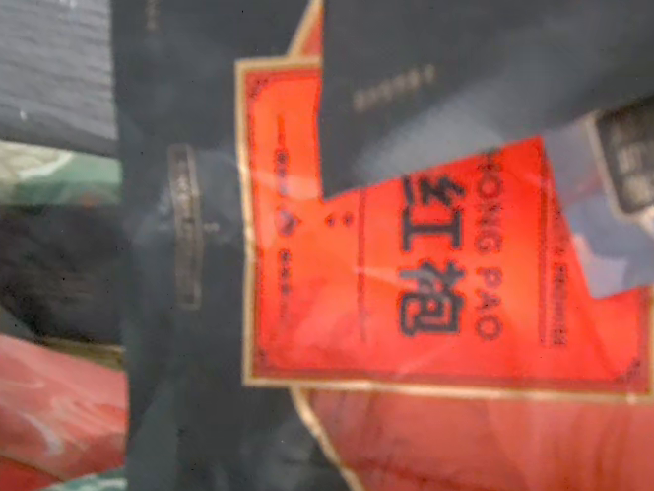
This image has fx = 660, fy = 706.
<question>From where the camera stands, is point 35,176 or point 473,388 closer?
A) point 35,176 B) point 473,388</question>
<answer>B) point 473,388</answer>
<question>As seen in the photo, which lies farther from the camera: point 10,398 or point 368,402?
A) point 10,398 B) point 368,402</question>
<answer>A) point 10,398</answer>
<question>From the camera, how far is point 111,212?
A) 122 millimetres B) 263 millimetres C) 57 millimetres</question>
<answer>A) 122 millimetres</answer>
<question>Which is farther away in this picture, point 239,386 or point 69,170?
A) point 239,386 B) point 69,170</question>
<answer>B) point 69,170</answer>
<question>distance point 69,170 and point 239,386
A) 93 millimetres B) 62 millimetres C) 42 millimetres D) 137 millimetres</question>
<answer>B) 62 millimetres</answer>
